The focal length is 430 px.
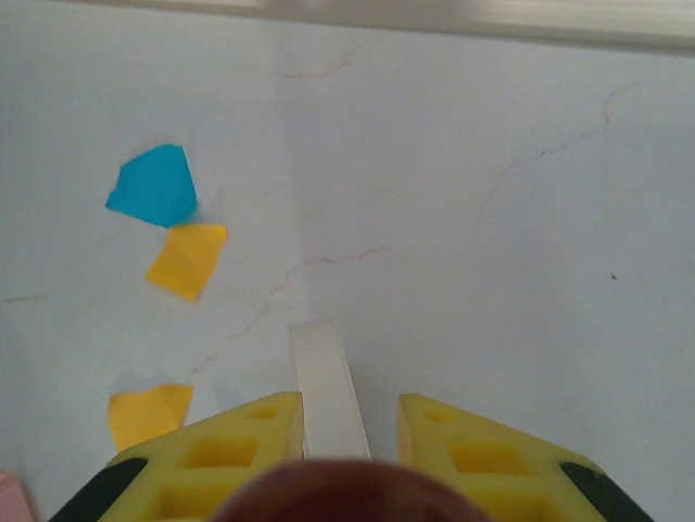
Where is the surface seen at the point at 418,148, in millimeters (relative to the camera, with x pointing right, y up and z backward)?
(56, 87, -328)

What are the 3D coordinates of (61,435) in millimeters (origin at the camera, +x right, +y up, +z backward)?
(-165, -101, -245)

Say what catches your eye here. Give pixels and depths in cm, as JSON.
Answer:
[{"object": "cyan scrap", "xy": [154, 185], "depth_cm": 31.3}, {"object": "white handle", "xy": [326, 392], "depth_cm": 16.1}]

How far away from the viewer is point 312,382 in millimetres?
164

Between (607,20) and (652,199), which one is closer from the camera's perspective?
(652,199)

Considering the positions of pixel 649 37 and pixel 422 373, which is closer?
pixel 422 373

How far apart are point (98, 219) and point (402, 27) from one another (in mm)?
314

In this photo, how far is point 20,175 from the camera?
1.042 ft

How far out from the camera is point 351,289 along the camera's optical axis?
0.924 feet

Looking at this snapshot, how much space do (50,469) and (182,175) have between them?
202 millimetres

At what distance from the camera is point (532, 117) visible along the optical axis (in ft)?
1.120

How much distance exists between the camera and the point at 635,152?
327 mm

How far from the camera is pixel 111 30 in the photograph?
14.98 inches

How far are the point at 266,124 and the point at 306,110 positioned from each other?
34 mm

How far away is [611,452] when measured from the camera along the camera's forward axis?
0.242 meters

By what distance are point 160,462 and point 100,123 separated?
1.152 ft

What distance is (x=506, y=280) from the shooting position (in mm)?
284

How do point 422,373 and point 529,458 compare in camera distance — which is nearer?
point 529,458
